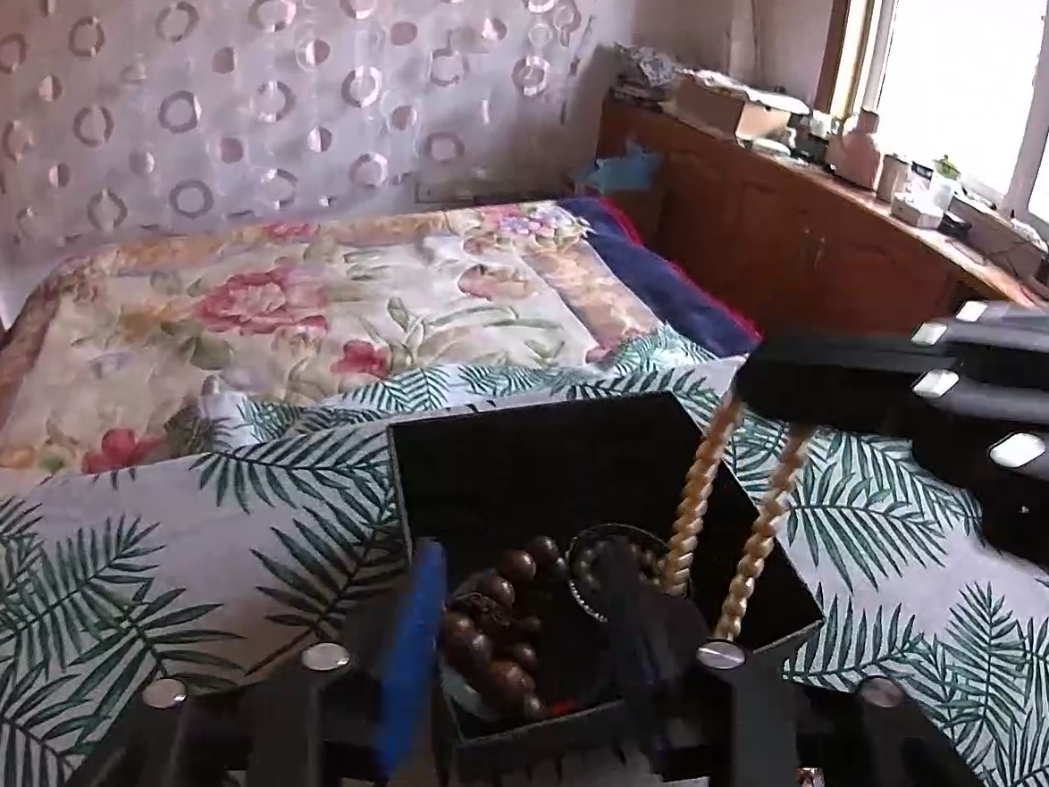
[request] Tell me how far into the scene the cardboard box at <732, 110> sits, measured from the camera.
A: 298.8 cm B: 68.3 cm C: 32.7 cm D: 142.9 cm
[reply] D
